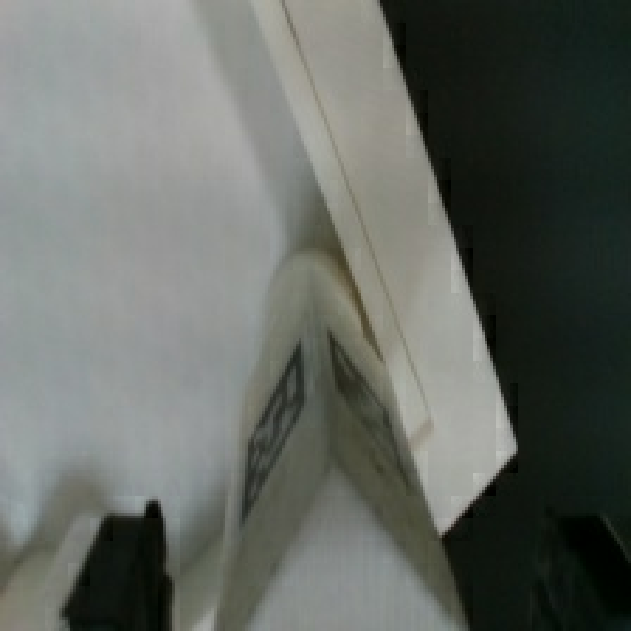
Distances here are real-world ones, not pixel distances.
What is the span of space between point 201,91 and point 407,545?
4.05 inches

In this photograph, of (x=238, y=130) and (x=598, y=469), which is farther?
(x=598, y=469)

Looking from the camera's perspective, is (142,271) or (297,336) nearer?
(297,336)

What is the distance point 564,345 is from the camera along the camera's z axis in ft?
0.54

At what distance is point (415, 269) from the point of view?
125 millimetres

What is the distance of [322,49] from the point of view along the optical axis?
0.11 metres

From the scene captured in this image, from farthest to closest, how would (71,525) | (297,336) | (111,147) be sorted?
1. (71,525)
2. (111,147)
3. (297,336)

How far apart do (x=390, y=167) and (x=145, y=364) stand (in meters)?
0.09

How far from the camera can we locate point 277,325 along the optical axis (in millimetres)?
122

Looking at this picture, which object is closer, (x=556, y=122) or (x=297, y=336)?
(x=297, y=336)

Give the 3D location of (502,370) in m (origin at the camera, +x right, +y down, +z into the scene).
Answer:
(0.067, 0.012, 0.164)

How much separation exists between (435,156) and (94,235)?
111 millimetres

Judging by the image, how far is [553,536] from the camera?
0.08 meters

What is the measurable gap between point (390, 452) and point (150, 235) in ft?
0.30

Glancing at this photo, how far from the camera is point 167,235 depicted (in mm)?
143

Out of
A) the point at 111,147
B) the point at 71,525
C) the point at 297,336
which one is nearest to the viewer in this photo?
the point at 297,336

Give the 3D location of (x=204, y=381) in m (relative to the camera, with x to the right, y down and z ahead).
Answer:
(-0.040, 0.014, 0.153)

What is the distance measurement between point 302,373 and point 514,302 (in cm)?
10.1

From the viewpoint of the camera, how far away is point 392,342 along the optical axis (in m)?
0.13

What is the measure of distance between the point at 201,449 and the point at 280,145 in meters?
0.07

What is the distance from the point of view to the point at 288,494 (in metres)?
0.07

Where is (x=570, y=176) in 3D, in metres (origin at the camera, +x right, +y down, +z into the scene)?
(0.085, -0.026, 0.153)

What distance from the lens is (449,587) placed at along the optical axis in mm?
74
